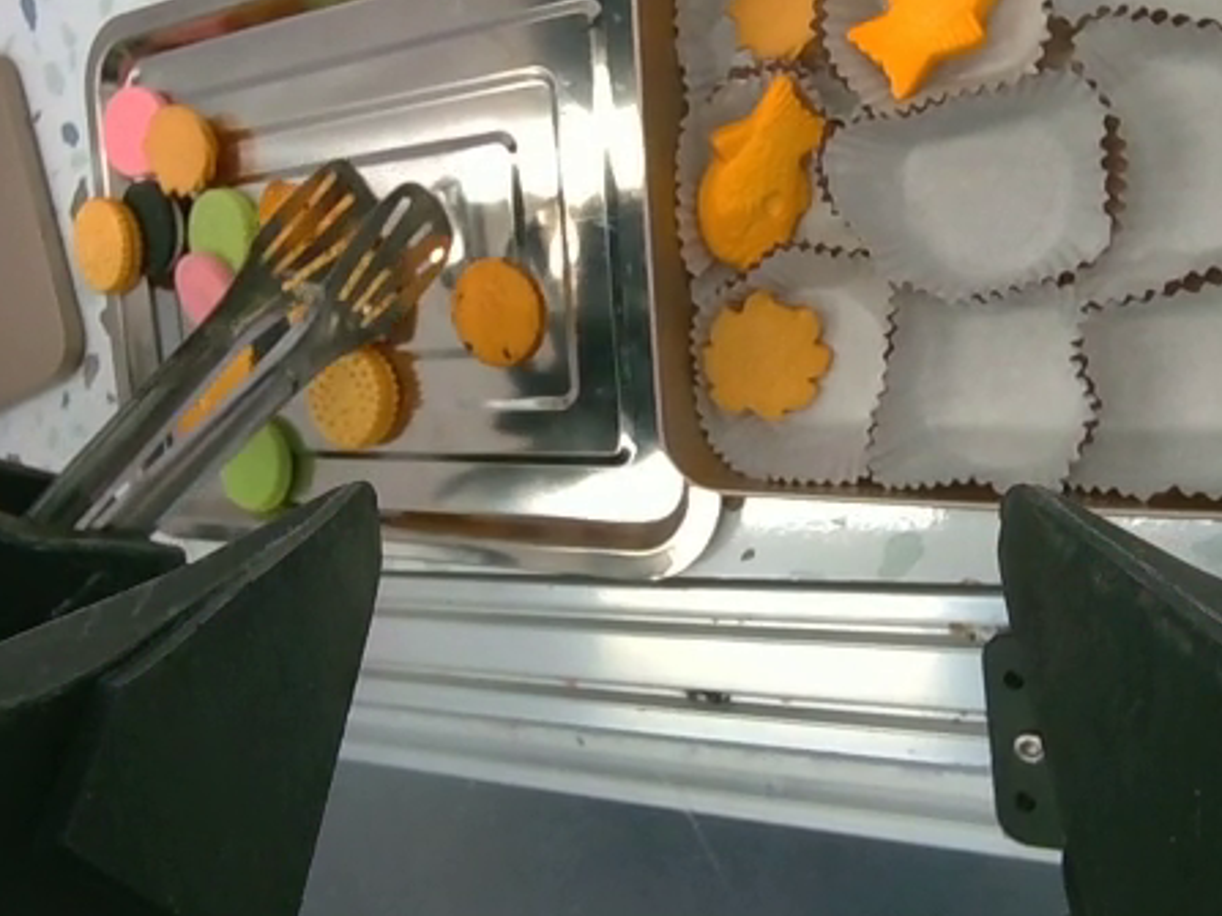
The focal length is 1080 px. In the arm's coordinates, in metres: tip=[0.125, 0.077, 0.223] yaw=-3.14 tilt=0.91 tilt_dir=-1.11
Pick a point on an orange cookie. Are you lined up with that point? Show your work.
Orange cookie: pixel (769, 359)
Where the gripper would land if it went straight down: (1033, 389)
Gap right in the image ≈ -0.083 m
Gap up in the image ≈ 0.007 m
Image right, in the arm's axes = (cos(yaw), sin(yaw)) = (cos(-3.14), sin(-3.14)) = (-1.000, -0.002)
Image up, in the arm's axes = (-sin(yaw), cos(yaw)) = (0.002, -1.000)
Move = gap right * image right + gap up * image up = -0.083 * (-1.000, -0.002) + 0.007 * (0.002, -1.000) = (0.083, -0.007) m
New position = tip + move = (0.125, 0.077) + (0.083, -0.007) = (0.208, 0.070) m
Length of the move = sqrt(0.083^2 + (-0.007)^2) = 0.083 m
Lined up (within 0.02 m)? 0.083 >= 0.02, so no
